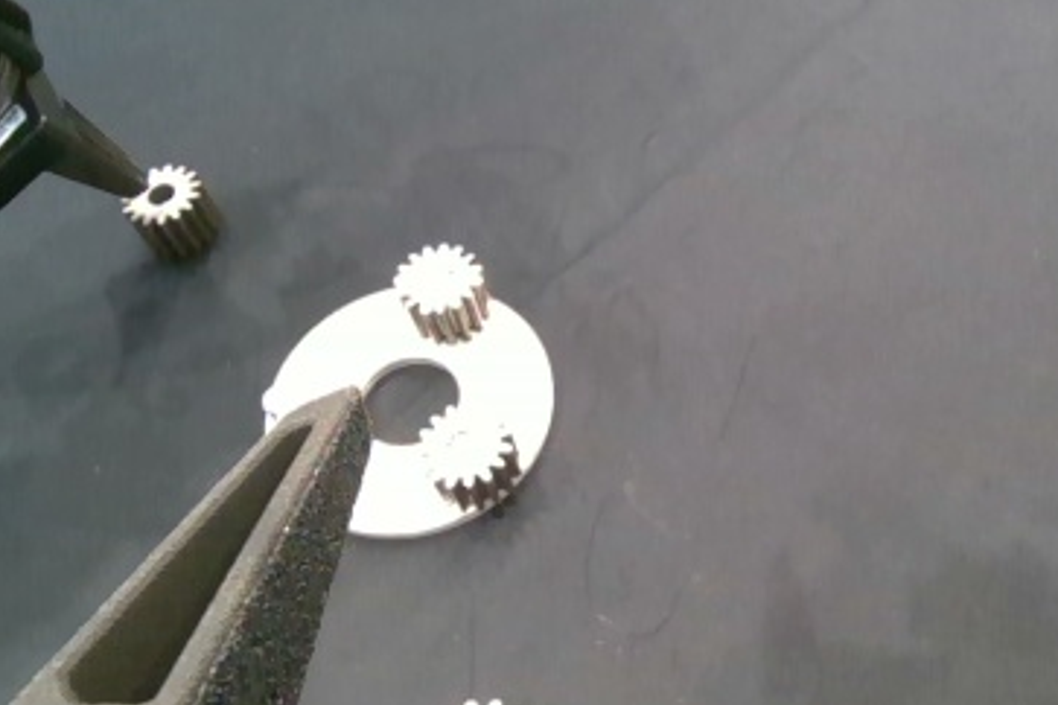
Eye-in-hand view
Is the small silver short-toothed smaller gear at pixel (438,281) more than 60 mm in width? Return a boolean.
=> False
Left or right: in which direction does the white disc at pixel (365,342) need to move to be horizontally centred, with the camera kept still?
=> right
